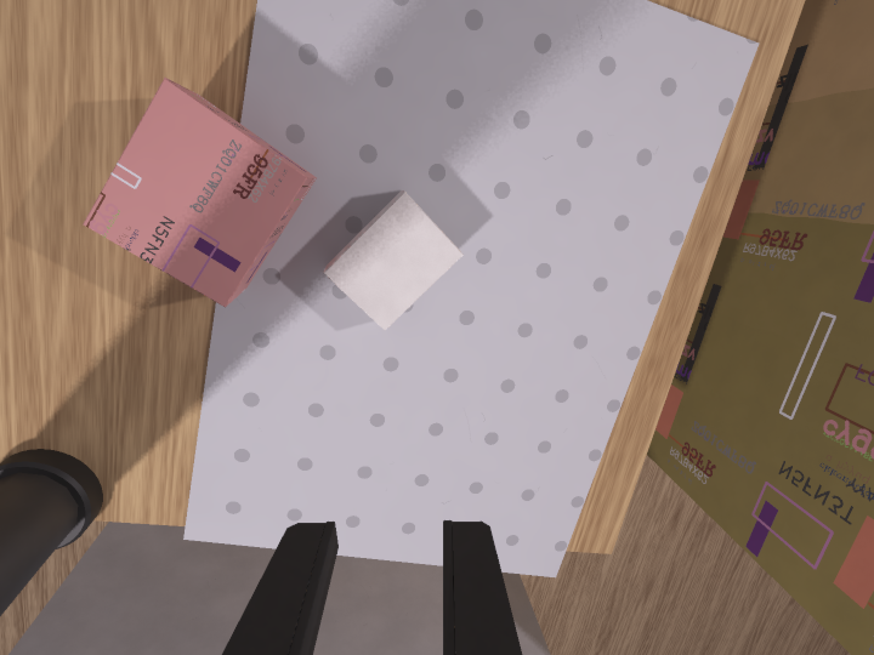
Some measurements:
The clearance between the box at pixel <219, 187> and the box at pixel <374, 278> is 4.3cm.
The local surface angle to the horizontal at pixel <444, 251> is 0°.
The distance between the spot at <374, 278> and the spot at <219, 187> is 12.3cm.
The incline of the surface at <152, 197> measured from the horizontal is 0°.
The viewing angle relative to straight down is 19°.
